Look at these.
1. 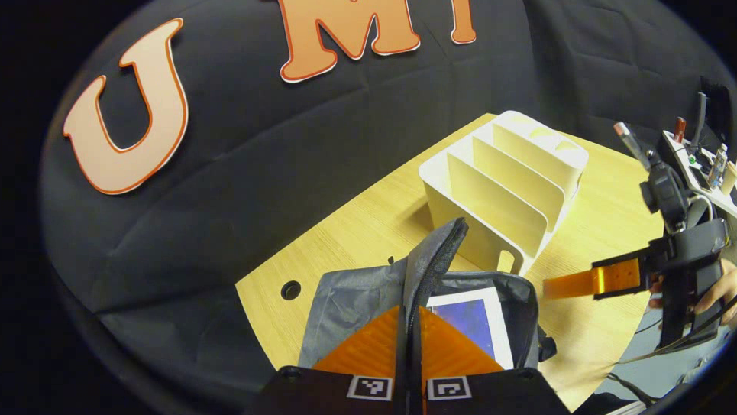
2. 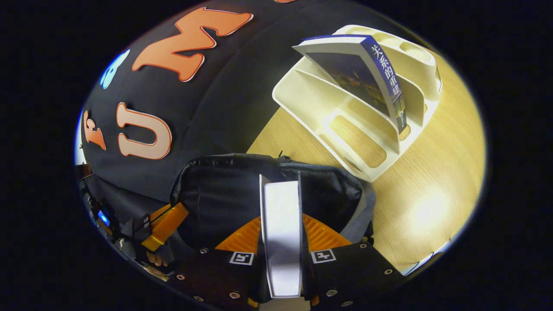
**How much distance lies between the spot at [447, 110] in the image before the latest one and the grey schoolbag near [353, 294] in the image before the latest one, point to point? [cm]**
68.9 centimeters

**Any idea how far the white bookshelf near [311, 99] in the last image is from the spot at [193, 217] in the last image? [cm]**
36.9 centimeters

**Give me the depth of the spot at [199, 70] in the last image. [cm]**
31.3 centimeters

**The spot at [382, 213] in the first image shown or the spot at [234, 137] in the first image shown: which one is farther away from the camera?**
The spot at [382, 213] in the first image shown

